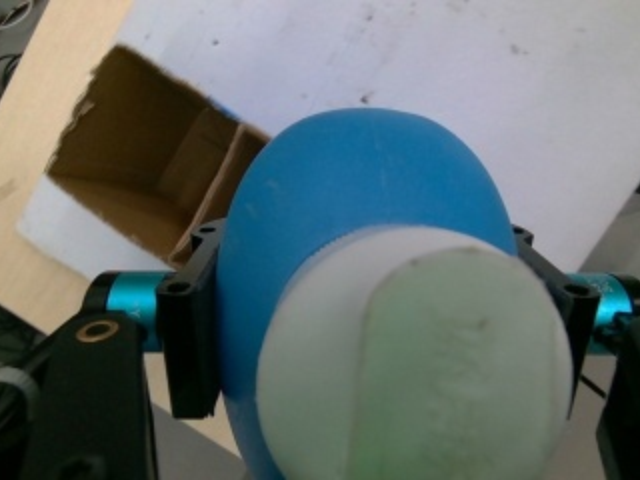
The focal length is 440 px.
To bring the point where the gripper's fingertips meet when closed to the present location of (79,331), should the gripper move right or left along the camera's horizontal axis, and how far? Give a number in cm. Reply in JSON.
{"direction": "left", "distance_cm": 5.1}

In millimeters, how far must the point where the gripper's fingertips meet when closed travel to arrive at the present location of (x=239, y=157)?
178

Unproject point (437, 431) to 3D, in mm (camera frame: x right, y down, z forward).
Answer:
(15, 25, 57)

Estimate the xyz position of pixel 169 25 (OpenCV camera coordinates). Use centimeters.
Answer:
(-14.8, -21.0, 42.1)

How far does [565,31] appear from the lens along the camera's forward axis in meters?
0.393

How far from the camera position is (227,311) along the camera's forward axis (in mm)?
88

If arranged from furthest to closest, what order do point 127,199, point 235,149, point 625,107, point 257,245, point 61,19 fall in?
point 61,19
point 625,107
point 127,199
point 235,149
point 257,245

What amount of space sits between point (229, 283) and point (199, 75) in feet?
1.275

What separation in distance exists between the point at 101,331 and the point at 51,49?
492 millimetres

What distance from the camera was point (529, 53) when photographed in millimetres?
397

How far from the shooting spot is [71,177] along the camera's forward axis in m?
0.317

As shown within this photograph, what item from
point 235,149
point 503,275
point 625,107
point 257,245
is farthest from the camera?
point 625,107

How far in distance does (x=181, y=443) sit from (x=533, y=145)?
0.859 meters

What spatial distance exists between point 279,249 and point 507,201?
379mm

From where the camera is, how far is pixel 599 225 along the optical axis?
40.5 cm

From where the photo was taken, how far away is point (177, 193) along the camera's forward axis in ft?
1.436

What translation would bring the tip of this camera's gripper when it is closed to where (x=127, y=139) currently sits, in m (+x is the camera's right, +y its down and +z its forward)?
(-0.165, -0.083, 0.236)

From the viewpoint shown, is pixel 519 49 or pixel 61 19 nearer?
pixel 519 49

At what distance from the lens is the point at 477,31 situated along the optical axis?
0.399 metres

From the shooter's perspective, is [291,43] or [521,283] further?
[291,43]

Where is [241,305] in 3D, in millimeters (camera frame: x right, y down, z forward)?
(-16, 13, 85)

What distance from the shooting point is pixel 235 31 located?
16.40 inches

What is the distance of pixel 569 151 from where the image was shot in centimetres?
40.2

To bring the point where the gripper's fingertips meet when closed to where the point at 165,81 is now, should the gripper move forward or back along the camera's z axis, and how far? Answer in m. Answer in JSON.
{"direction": "forward", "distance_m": 0.218}

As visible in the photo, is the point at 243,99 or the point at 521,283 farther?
the point at 243,99

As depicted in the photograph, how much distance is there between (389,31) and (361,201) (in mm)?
380

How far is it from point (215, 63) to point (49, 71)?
7.24 inches
